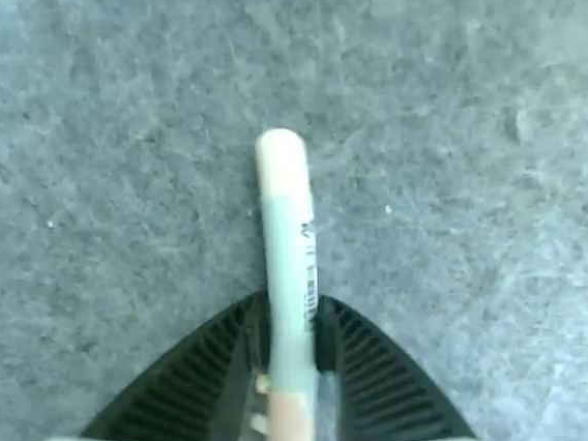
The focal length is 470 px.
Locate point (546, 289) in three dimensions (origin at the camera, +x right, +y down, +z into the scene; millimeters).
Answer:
(66, 18, 120)

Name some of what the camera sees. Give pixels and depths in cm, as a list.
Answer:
- smooth plastic marker (287, 230): 11.5 cm

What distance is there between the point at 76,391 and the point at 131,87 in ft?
0.279

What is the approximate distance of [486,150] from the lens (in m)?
0.115

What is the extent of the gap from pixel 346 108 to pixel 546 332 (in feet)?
0.260

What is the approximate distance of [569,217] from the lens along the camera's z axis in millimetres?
116

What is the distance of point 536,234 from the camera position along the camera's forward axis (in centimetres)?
11.8

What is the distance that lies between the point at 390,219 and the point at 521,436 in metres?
0.072

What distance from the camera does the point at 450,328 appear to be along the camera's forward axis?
0.124m

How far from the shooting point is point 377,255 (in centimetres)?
12.1

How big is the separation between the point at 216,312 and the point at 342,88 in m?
0.067

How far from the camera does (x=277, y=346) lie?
11.8cm

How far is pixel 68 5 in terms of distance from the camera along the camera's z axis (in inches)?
4.51

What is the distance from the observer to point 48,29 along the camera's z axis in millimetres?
116

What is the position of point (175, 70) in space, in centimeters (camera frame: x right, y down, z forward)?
(-2.9, -3.7, 11.6)
